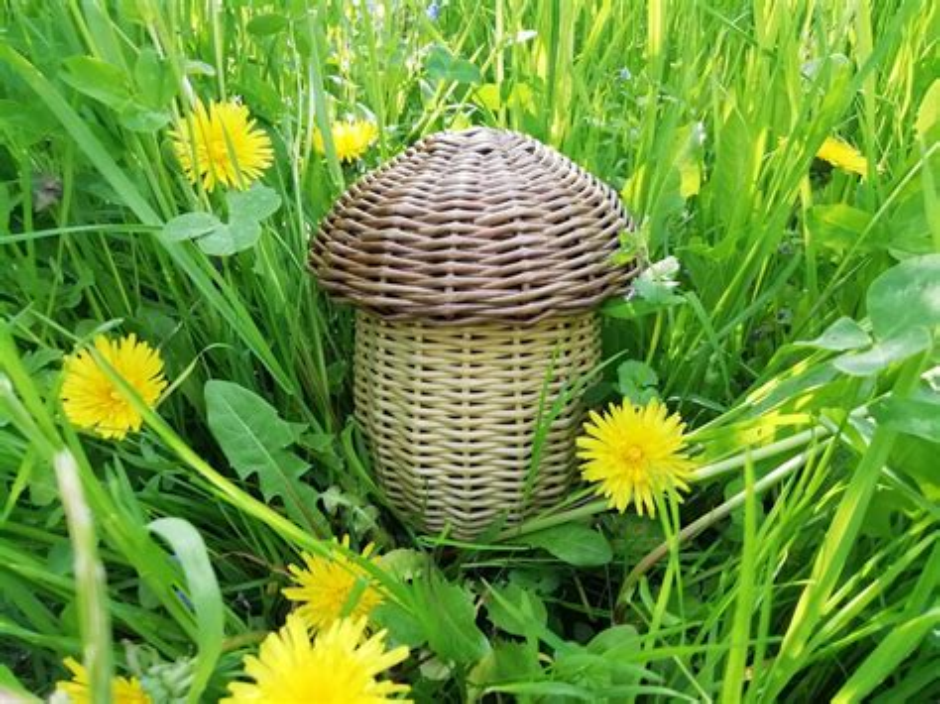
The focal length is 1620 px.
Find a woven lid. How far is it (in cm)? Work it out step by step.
Location: (474, 233)
Edge pixels: (312, 244), (629, 225)
Size in the image = sqrt((629 - 312)**2 + (244 - 225)**2) = 318 px
Physical size ~ 11.9 cm
Depth = focal length * physical size / size in the image = 1620 * 11.9 / 318 = 60.6 cm
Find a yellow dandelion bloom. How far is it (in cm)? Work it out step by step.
Location: (635, 455)
Edge pixels: (586, 425), (687, 486)
Size in the image = sqrt((687 - 586)**2 + (486 - 425)**2) = 118 px
Physical size ~ 4.3 cm
Depth = focal length * physical size / size in the image = 1620 * 4.3 / 118 = 59.0 cm
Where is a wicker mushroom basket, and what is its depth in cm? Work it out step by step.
Location: (474, 320)
Edge pixels: (467, 534), (478, 129)
Size in the image = sqrt((478 - 467)**2 + (534 - 129)**2) = 405 px
Physical size ~ 15.4 cm
Depth = focal length * physical size / size in the image = 1620 * 15.4 / 405 = 61.6 cm
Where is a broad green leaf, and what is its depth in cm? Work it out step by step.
Location: (260, 447)
Edge pixels: (211, 381), (320, 524)
Size in the image = sqrt((320 - 211)**2 + (524 - 381)**2) = 180 px
Physical size ~ 6.8 cm
Depth = focal length * physical size / size in the image = 1620 * 6.8 / 180 = 61.2 cm
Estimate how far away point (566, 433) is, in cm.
63.4
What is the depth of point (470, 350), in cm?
61.0
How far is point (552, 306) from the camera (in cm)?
59.6
